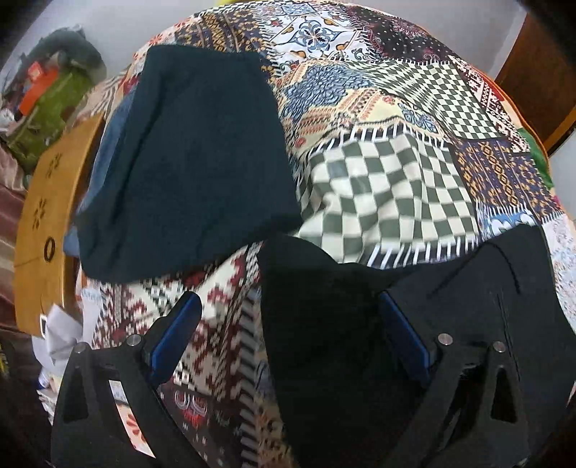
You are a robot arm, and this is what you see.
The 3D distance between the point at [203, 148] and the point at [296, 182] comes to 0.108m.
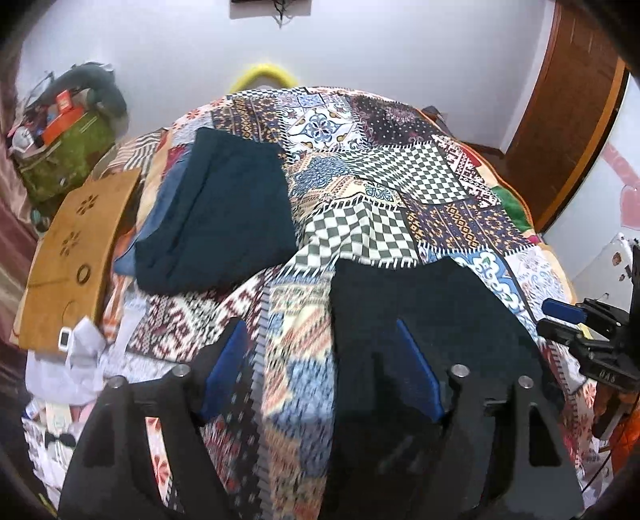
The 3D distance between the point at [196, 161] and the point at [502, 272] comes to 0.558m.
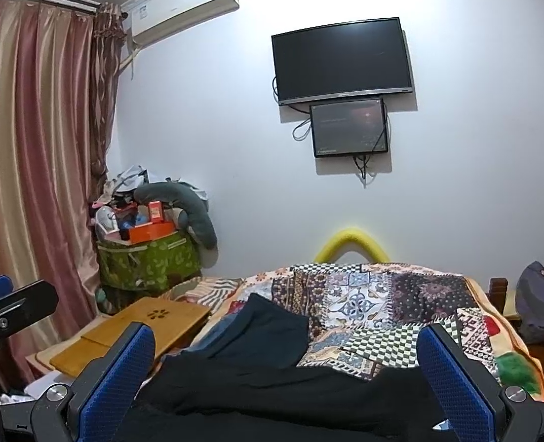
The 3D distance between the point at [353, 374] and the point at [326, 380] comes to 0.068m.
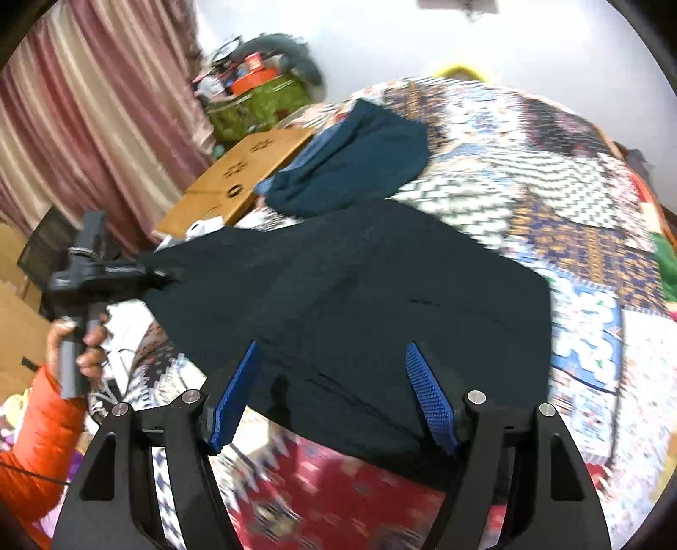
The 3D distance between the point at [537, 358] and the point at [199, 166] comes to 1.833m.
